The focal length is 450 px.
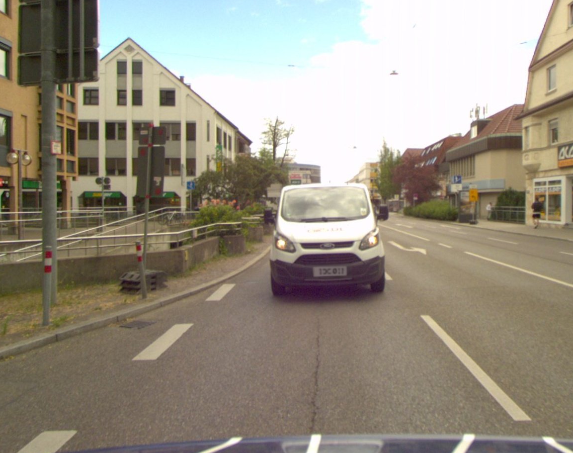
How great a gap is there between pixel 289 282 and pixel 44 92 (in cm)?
459

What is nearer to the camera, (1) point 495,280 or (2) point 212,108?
(1) point 495,280

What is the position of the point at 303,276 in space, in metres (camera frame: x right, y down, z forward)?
(0.31, 0.75, 6.99)

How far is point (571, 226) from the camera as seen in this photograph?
2379 cm

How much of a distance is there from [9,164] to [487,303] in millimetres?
24060

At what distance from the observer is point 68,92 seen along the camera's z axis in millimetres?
6934

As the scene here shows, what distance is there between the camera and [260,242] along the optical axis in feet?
59.5

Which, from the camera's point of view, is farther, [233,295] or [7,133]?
[7,133]

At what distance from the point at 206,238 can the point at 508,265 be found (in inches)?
308

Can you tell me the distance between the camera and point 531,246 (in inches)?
639

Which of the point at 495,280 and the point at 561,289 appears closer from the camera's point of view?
the point at 561,289

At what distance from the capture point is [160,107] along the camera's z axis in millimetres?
43082

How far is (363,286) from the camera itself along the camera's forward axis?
7.09 metres

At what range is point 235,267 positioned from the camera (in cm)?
1205

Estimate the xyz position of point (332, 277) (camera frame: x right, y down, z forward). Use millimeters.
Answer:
(770, 804, 7155)

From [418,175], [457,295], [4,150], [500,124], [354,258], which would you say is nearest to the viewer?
[354,258]

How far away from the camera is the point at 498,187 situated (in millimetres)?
42223

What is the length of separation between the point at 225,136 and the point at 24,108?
81.0 ft

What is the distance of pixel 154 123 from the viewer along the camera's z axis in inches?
1702

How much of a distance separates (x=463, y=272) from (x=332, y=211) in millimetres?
3299

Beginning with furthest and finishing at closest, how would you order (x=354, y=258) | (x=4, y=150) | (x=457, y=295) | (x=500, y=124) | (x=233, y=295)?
(x=500, y=124) → (x=4, y=150) → (x=233, y=295) → (x=457, y=295) → (x=354, y=258)

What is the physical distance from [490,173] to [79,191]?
39429 mm

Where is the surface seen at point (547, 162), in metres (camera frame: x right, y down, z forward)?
(15.75, -3.80, 25.85)
